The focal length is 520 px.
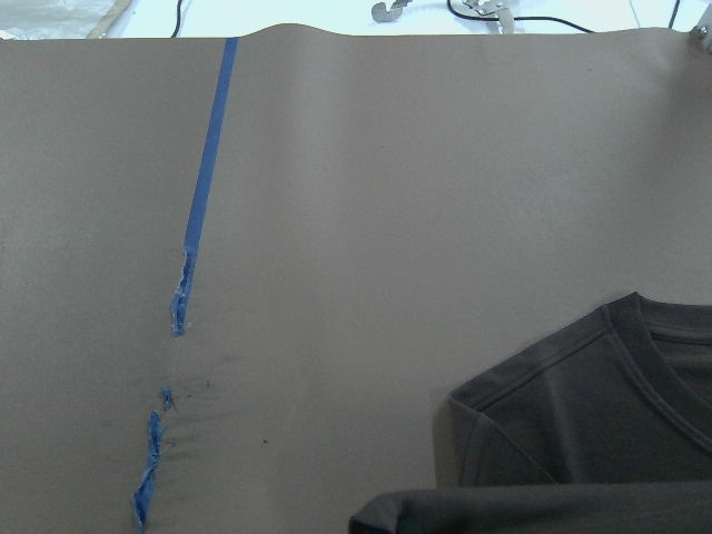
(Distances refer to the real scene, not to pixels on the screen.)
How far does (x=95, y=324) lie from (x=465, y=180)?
0.817 feet

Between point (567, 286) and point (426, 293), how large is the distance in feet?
0.276

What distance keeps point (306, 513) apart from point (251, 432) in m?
0.050

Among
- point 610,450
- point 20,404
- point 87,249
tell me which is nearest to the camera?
point 610,450

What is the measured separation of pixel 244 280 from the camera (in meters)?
0.317

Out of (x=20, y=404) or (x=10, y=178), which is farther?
(x=10, y=178)

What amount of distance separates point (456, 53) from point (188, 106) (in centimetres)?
21.0

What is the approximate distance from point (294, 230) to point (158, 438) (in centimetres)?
14.4

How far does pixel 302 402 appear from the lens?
0.920 ft

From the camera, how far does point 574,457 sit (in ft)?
0.858

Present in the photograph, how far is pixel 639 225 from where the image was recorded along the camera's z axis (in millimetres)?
327

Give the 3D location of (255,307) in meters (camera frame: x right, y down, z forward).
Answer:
(-0.060, 0.022, 0.308)

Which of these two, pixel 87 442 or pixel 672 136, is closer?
pixel 87 442

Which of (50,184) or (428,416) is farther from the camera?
(50,184)

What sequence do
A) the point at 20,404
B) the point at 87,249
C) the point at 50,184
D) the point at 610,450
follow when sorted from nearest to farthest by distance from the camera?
the point at 610,450 → the point at 20,404 → the point at 87,249 → the point at 50,184

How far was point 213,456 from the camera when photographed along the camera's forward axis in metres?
0.269

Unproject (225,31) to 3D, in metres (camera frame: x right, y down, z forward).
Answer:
(-0.149, -0.270, 0.586)

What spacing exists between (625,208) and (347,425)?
0.223 m

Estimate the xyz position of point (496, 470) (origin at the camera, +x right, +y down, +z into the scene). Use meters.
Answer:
(0.070, 0.101, 0.260)

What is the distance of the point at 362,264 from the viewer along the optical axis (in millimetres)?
320

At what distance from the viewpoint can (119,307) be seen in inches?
12.25

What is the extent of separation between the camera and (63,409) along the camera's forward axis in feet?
0.929

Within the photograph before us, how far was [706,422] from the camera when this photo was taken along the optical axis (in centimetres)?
26.7
